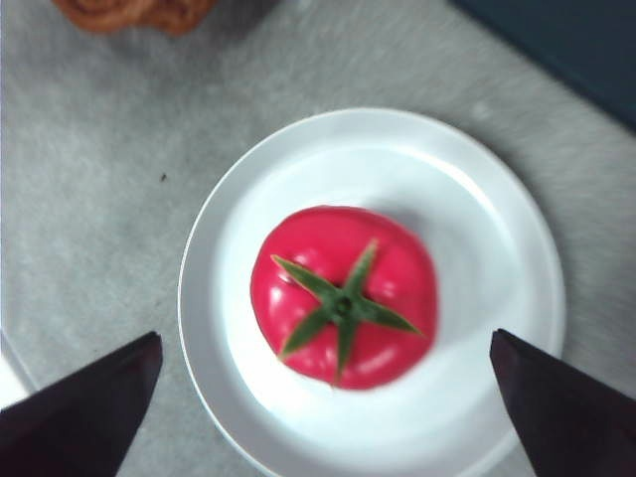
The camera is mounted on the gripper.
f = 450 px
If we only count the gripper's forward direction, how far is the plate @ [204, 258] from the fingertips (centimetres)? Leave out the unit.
12.2

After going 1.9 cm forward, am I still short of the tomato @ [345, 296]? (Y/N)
Y

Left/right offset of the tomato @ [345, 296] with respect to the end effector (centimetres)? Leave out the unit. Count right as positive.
+0.6

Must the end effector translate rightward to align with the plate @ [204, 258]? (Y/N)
N

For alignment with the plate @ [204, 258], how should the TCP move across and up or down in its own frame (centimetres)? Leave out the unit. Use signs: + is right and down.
-6.8, +2.8

